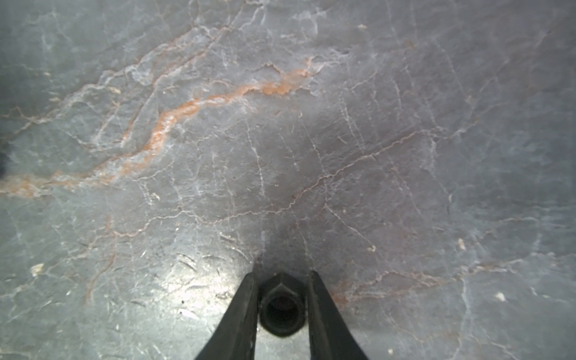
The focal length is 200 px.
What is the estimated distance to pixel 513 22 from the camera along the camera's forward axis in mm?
87

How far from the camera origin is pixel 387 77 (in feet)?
0.297

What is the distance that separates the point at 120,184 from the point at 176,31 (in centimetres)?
7.4

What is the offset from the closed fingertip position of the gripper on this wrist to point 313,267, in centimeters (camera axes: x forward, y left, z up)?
(0.3, -1.6, 0.8)

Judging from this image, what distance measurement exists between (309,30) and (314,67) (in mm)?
16

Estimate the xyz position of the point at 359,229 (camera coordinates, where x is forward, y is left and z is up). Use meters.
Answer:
(0.095, -0.036, -0.025)

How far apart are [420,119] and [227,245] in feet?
0.345

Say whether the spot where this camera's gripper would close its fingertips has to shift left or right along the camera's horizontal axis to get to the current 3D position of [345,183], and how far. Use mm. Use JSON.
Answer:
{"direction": "right", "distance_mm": 30}

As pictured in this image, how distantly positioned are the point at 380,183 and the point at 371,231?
0.071ft

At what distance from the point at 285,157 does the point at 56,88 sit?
116 mm

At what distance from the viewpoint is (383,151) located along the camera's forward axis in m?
0.093

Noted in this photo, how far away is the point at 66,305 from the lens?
0.104 m

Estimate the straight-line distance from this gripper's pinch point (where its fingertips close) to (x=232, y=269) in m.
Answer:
0.025

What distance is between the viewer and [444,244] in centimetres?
9.4

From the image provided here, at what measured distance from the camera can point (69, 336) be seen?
0.105 meters

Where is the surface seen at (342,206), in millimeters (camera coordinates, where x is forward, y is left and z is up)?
(95, -28, -15)

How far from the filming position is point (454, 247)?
94 millimetres

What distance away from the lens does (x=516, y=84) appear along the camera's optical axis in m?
0.088

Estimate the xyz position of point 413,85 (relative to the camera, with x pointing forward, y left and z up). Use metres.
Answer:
(0.090, -0.059, 0.036)

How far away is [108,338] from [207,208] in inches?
3.30

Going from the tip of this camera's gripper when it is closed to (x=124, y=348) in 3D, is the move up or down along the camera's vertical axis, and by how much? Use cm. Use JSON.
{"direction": "down", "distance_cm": 3.5}

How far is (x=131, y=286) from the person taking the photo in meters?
0.102
